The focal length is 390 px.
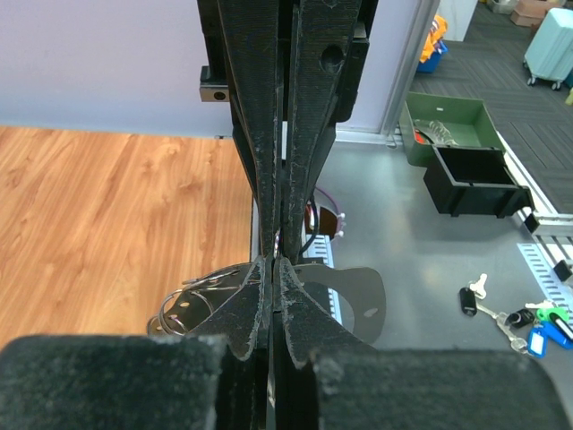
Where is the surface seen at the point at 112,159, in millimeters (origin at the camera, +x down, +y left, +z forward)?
(-106, 337, 737)

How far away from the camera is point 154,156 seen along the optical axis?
2.483 feet

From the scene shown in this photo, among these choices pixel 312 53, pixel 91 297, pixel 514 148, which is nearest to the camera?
pixel 312 53

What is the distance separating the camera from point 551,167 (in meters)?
2.355

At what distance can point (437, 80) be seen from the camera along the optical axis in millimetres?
3037

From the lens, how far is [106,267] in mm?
565

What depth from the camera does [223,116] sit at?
85.7 centimetres

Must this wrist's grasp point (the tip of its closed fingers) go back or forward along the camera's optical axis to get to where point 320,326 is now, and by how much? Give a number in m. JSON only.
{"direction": "back", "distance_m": 0.064}

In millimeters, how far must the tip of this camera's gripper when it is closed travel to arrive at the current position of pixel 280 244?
11

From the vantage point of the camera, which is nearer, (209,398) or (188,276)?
(209,398)

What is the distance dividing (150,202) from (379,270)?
40.2 cm

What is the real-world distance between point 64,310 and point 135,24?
20.71 inches

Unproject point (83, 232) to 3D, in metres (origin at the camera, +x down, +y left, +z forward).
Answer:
(0.028, 0.325, 0.607)

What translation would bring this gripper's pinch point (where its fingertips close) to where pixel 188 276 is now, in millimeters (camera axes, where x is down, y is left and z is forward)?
(72, 140, 421)

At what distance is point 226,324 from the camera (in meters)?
0.085

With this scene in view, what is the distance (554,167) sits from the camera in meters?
2.371

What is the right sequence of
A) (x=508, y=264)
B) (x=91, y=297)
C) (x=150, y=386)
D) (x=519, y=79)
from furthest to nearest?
(x=519, y=79) > (x=508, y=264) > (x=91, y=297) > (x=150, y=386)

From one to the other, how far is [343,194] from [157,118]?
17.70 inches

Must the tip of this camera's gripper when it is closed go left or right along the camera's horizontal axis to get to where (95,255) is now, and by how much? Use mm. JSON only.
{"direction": "left", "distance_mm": 286}

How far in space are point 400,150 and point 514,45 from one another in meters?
3.800

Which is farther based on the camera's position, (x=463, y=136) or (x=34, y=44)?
(x=463, y=136)

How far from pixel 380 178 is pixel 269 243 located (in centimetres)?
66.1

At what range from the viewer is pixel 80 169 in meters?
0.708

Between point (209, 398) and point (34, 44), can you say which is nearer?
point (209, 398)

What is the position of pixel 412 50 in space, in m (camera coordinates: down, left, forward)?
(-0.319, -0.243, 0.757)

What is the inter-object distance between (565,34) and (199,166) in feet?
11.012

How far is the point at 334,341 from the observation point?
7.8 cm
